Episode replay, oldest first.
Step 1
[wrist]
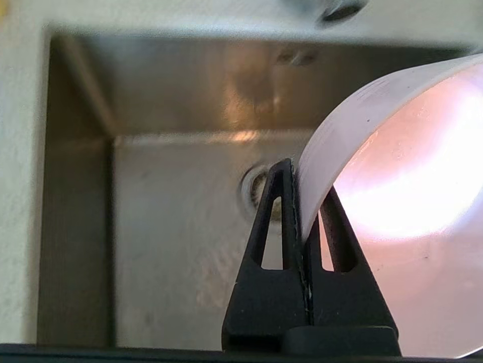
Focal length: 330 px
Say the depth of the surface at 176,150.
508 mm
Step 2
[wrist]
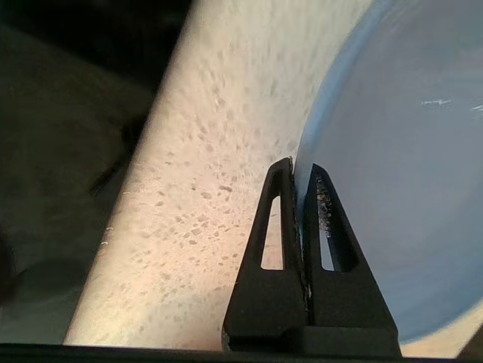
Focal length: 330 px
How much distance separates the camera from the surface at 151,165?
160 mm
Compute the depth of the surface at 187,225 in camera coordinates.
172 mm
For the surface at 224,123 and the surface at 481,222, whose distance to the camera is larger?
the surface at 481,222
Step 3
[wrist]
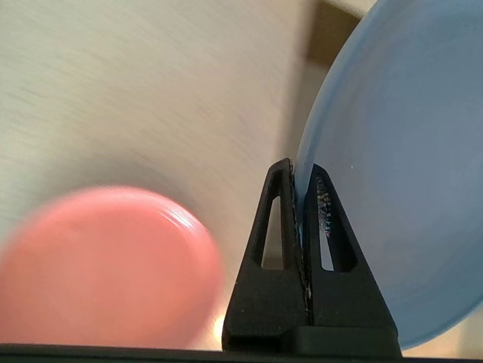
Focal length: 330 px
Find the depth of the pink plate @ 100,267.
323 mm
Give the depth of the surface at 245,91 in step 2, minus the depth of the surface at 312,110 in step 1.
-330 mm
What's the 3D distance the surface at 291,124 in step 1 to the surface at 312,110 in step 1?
48 mm
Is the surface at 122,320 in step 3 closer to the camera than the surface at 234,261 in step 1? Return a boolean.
true
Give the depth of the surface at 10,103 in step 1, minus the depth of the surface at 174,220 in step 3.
-74 mm
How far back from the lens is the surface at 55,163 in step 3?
298 mm
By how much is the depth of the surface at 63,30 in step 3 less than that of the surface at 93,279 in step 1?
62 mm
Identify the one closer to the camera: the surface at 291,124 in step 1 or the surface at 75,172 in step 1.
the surface at 75,172 in step 1
